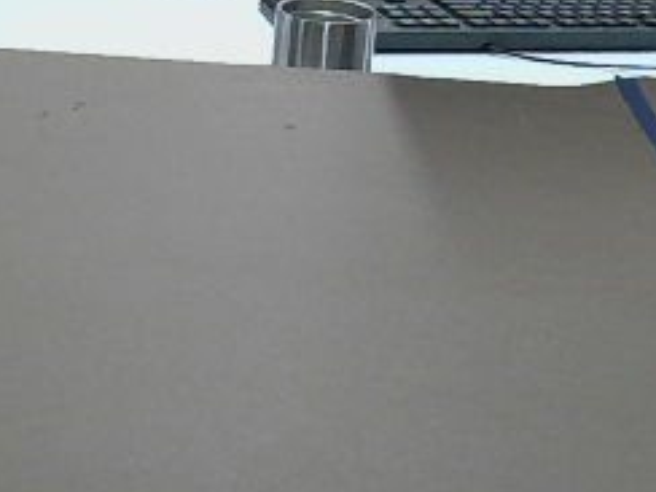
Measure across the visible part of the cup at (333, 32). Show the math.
True size ≈ 5.3 cm
Edge pixels: (275, 32), (372, 32)
Size in the image = 372 - 275 = 97 px
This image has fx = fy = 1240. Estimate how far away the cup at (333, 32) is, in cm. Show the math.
Distance from the camera = focal length * true size / size in the image = 1240 * 5.3 / 97 = 67.8 cm
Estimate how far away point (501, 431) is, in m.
0.361
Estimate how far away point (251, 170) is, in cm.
53.5
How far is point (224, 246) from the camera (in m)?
0.465
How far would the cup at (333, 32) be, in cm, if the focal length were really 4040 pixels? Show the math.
Distance from the camera = focal length * true size / size in the image = 4040 * 5.3 / 97 = 220.7 cm
